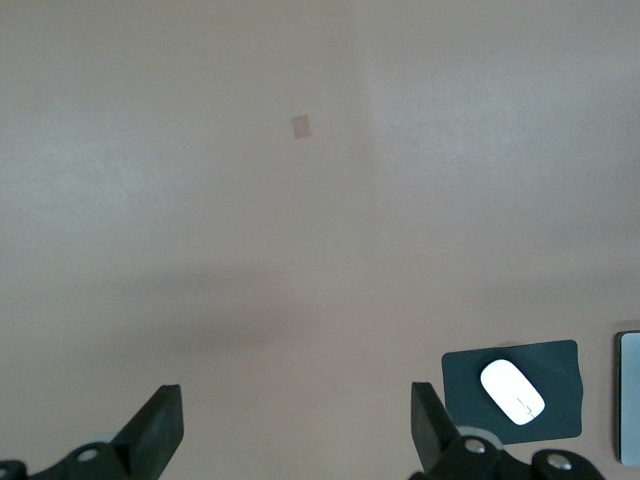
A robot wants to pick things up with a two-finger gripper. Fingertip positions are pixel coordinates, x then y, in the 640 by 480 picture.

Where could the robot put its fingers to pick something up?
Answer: [[488, 402], [528, 372]]

